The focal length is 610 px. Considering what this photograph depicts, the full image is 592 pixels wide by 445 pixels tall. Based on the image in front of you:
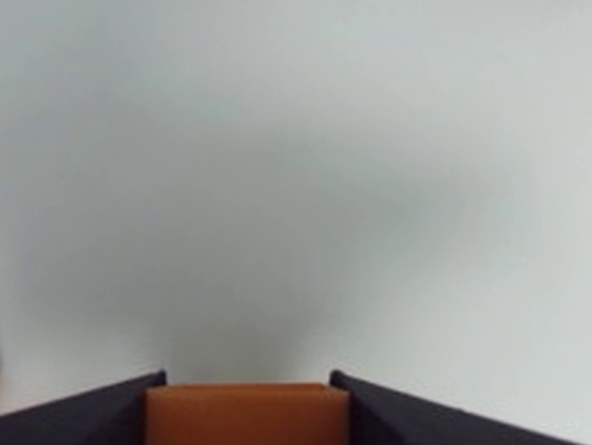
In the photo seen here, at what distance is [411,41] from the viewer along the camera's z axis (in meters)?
0.164

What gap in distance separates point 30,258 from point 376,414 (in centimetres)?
10.6

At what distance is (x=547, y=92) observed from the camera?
161 mm

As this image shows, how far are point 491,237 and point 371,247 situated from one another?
32mm

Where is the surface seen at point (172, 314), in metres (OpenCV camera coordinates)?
(-0.030, 0.022, 0.145)

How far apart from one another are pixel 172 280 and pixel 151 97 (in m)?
0.050

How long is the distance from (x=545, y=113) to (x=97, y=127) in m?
0.123

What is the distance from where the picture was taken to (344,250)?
0.149 metres

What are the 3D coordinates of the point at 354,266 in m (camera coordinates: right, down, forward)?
(0.014, 0.011, 0.148)

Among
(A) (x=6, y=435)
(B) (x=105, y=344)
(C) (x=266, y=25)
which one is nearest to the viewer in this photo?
(A) (x=6, y=435)

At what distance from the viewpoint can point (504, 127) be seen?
0.520 feet

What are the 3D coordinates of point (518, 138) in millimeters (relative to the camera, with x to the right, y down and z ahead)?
(61, -23, 158)

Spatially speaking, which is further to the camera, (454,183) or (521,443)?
(454,183)

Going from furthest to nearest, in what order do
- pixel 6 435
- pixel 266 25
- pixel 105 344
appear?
pixel 266 25
pixel 105 344
pixel 6 435

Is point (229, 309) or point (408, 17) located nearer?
point (229, 309)

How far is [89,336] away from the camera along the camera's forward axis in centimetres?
14.3

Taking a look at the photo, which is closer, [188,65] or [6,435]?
[6,435]

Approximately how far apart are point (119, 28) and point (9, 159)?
0.049 meters

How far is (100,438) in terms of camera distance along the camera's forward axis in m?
0.070

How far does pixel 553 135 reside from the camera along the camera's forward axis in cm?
15.8

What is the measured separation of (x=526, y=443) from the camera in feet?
0.206

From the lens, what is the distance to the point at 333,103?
15.9 centimetres

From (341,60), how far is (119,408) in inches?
4.51
